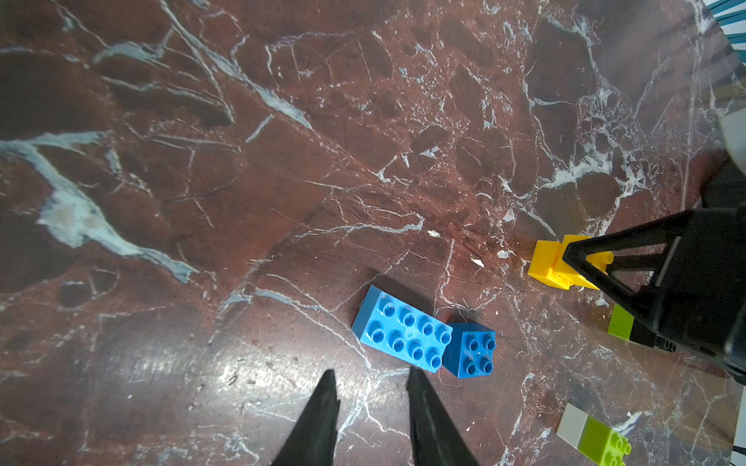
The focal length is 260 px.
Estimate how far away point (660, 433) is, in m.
0.344
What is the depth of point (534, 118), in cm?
23.5
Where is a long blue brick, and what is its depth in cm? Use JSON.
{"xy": [392, 327], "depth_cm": 16.7}
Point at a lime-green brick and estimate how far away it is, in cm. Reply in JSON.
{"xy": [604, 445], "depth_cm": 23.0}
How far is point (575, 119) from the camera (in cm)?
25.6
